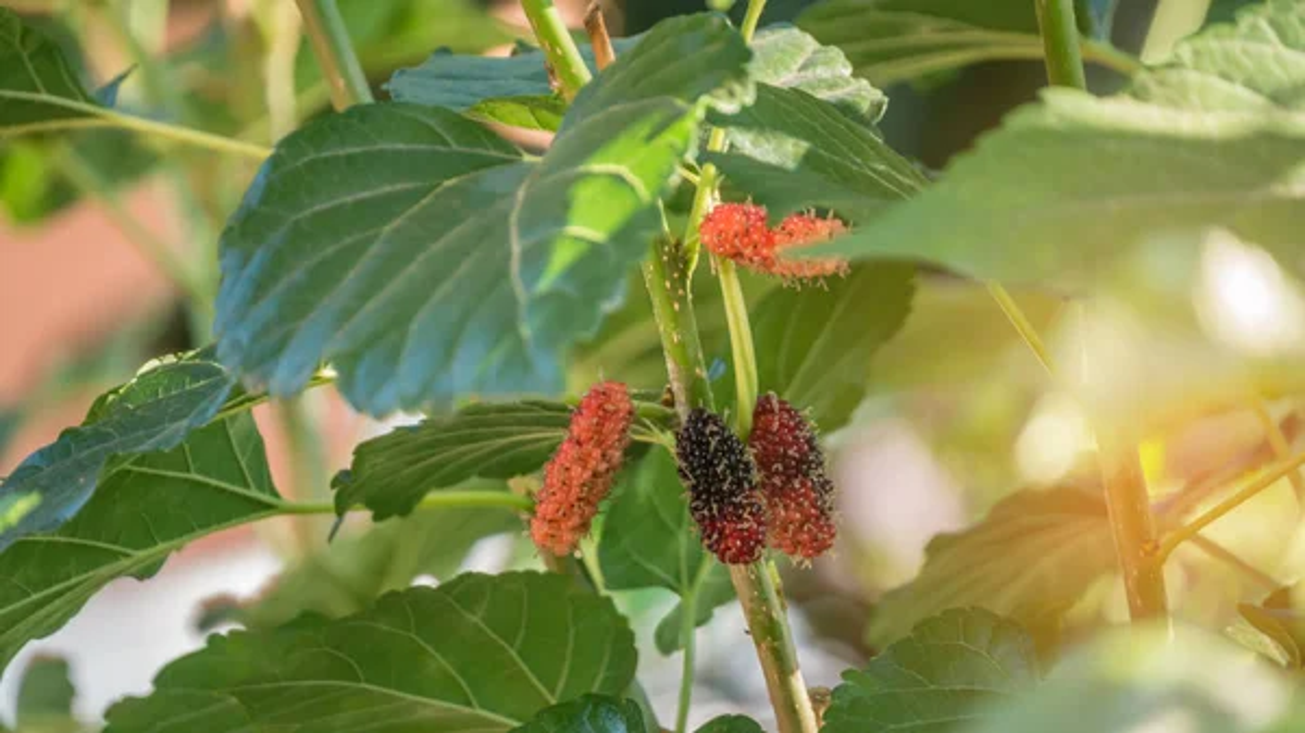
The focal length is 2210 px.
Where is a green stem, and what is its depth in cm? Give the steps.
Pixel: (431, 503)
Opposite edges: (279, 507), (529, 499)
Apparent size = √((529 - 279)² + (507 - 499)²) = 250 px
Real size ≈ 4.4 cm
Depth = focal length · real size / apparent size = 2210 · 4.4 / 250 = 38.9 cm
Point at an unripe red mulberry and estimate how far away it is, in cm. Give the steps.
Pixel: (583, 468)
Opposite edges: (549, 551), (620, 383)
Apparent size = √((620 - 549)² + (551 - 383)²) = 182 px
Real size ≈ 2.7 cm
Depth = focal length · real size / apparent size = 2210 · 2.7 / 182 = 32.8 cm
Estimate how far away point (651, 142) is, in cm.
25.8
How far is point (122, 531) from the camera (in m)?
0.351
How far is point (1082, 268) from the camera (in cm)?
22.4
